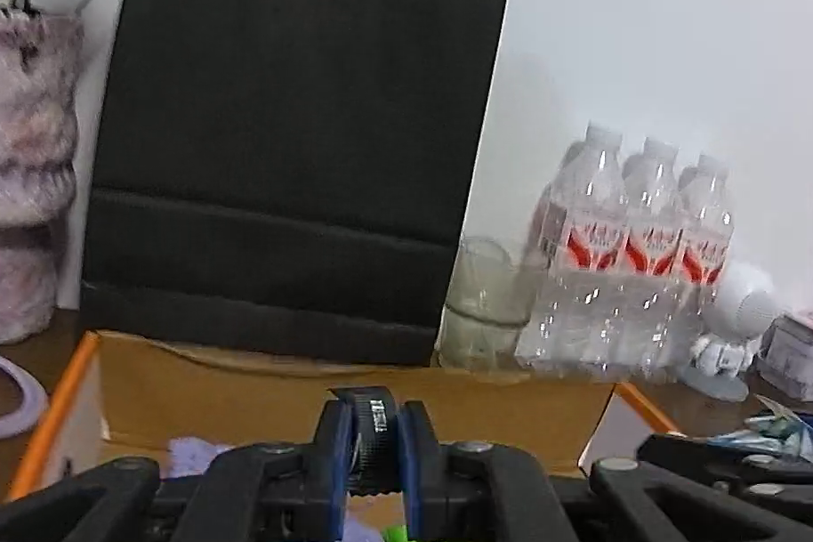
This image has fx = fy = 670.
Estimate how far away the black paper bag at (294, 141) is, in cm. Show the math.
True size ≈ 25.0 cm
Endpoints: (103, 107), (471, 173)
Size in pixels = √((471 - 103)² + (173 - 107)²) = 374 px
Depth = focal length × true size / size in pixels = 670 × 25.0 / 374 = 44.8 cm
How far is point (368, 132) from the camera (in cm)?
43.6
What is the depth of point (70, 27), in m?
0.406
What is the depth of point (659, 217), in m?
0.563
